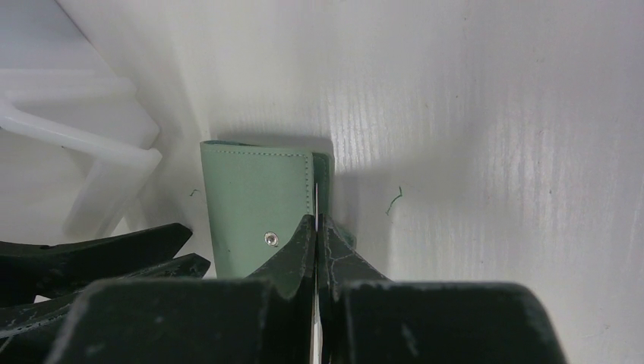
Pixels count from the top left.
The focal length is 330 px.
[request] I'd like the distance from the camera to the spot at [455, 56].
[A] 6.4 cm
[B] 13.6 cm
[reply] B
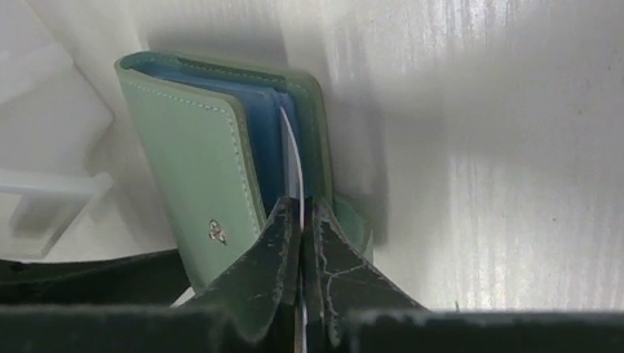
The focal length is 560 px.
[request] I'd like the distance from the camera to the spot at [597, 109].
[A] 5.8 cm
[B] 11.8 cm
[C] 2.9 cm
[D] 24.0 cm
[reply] B
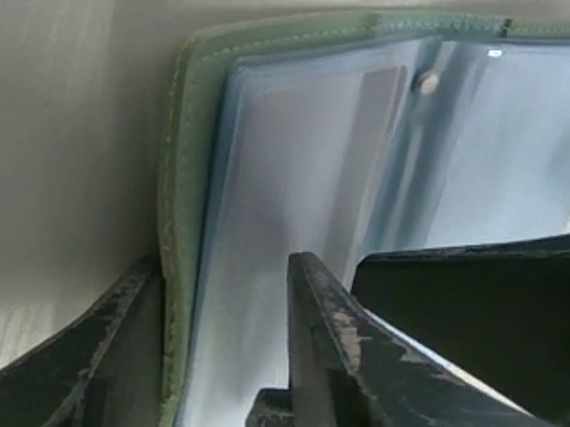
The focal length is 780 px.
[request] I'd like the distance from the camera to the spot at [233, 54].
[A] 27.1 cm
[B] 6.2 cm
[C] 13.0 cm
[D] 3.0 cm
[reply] C
